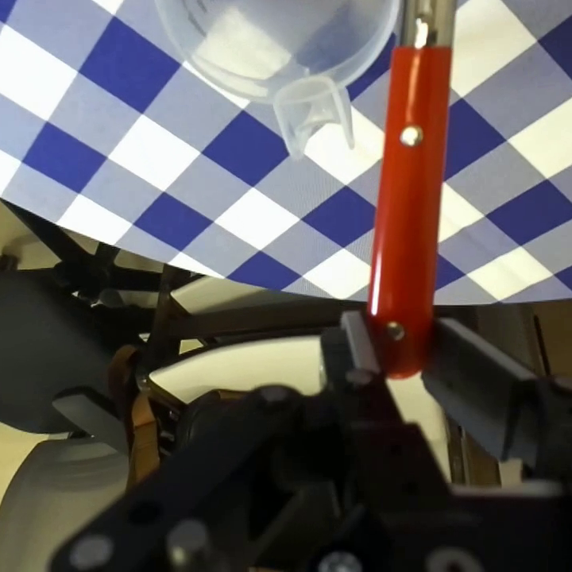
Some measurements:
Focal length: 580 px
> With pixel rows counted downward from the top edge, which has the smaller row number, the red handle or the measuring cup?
the measuring cup
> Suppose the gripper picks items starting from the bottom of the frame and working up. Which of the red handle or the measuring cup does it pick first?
the red handle
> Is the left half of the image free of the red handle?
yes
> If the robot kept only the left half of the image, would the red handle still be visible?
no
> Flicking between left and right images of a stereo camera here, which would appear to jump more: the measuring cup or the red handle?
the red handle
